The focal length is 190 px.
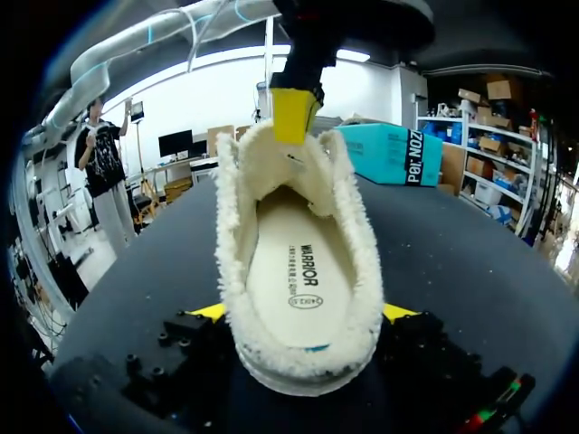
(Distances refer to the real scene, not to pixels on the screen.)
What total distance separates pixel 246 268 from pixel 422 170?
49.7 centimetres

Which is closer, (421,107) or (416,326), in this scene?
(416,326)

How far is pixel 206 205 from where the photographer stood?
0.308m

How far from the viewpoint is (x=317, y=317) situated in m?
0.077

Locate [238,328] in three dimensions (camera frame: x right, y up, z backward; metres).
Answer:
(-0.023, -0.034, -0.058)

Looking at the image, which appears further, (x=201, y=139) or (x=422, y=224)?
(x=201, y=139)

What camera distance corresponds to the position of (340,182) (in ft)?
0.332

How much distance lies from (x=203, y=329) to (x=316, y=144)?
12.0 centimetres

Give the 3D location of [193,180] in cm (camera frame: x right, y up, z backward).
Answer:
(-81.4, 38.4, -121.8)

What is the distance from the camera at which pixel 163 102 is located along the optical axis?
209.3 centimetres

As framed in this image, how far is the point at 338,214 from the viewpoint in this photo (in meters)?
0.100

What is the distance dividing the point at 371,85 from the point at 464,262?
13.418 ft

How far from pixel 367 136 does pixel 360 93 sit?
3.512 m

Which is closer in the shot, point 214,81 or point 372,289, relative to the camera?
point 372,289

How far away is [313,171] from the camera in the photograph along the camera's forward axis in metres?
0.122

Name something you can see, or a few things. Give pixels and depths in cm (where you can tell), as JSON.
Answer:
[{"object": "raised tongue", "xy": [272, 158]}, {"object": "white insole", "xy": [298, 272], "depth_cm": 10.9}]

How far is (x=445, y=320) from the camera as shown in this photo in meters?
0.095

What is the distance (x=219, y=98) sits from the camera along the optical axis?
7.793 ft
